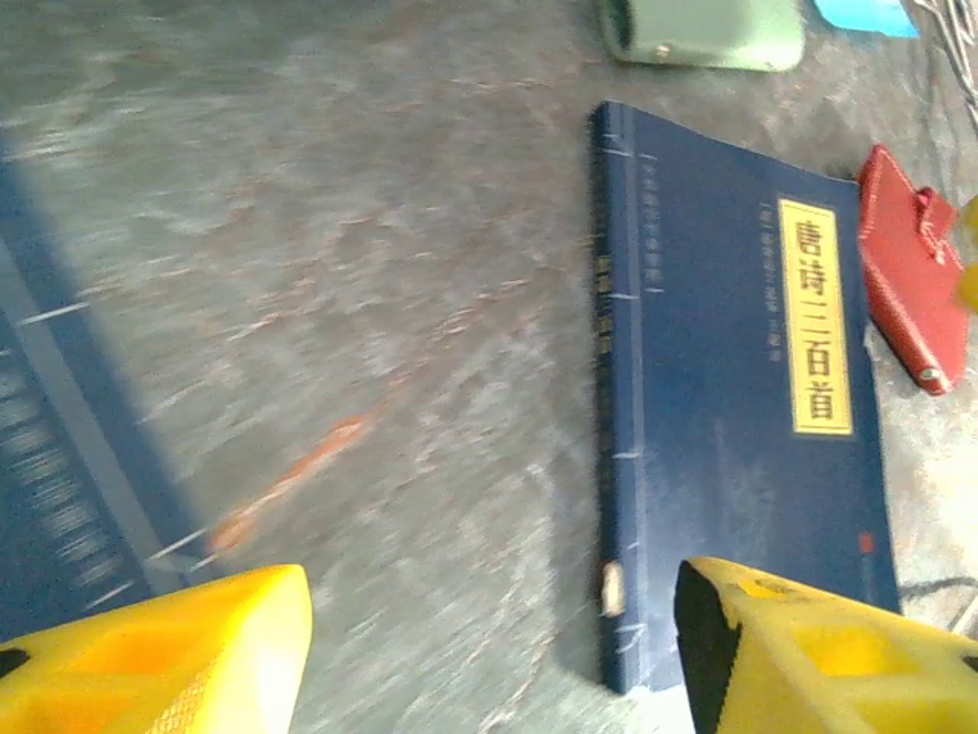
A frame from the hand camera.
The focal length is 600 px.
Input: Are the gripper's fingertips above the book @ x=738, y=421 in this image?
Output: No.
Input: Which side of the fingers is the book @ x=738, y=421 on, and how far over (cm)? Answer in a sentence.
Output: The lateral move that lines the hand up with the book @ x=738, y=421 is 8.6 centimeters to the right.
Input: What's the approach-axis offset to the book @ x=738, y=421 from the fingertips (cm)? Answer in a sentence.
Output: Depth-wise, along the approach, the book @ x=738, y=421 lies in front of the fingers by 11.1 centimeters.
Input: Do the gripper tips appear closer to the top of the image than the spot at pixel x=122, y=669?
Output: Yes.
